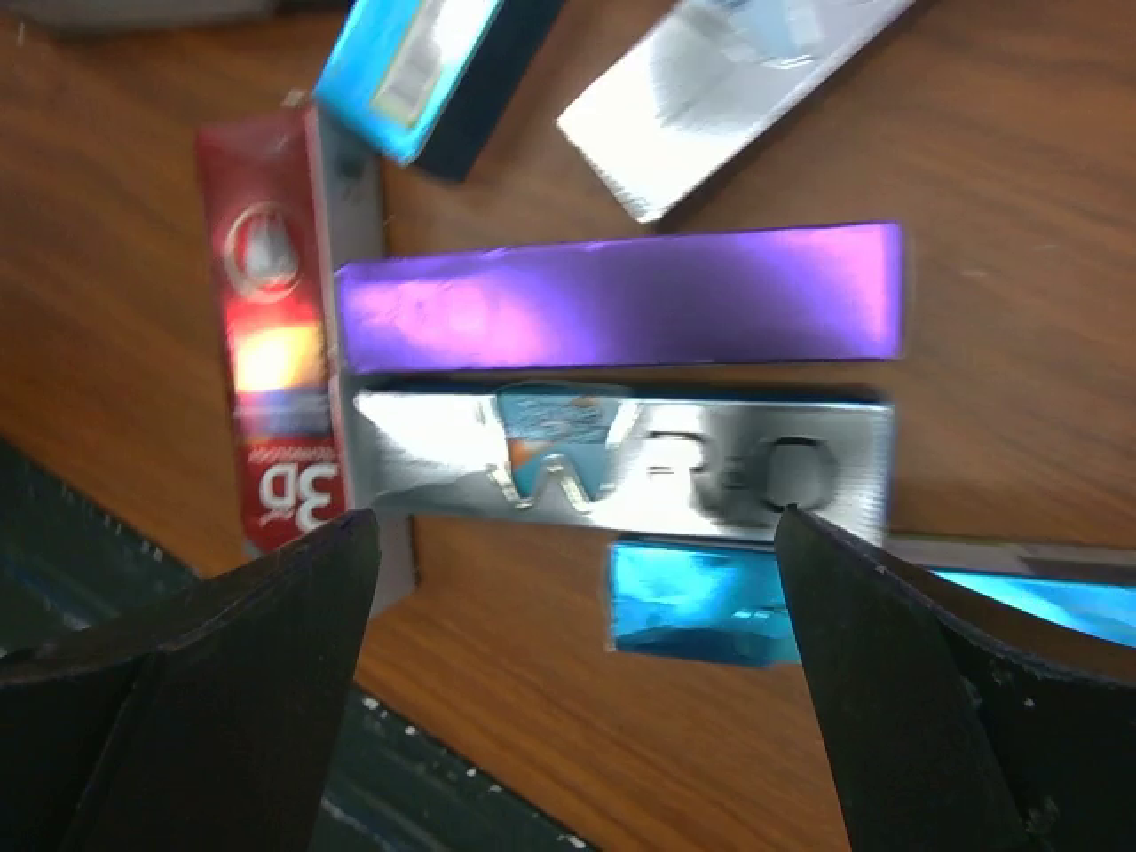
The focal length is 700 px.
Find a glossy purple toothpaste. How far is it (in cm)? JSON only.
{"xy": [611, 295], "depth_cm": 22.3}
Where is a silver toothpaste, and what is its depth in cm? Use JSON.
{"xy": [611, 465], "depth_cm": 24.1}
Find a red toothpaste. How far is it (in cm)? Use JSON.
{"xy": [277, 389], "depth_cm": 27.0}
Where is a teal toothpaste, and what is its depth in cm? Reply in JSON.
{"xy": [703, 602], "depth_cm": 23.1}
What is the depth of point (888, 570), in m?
0.103
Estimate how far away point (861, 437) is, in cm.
21.8
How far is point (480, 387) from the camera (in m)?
0.255
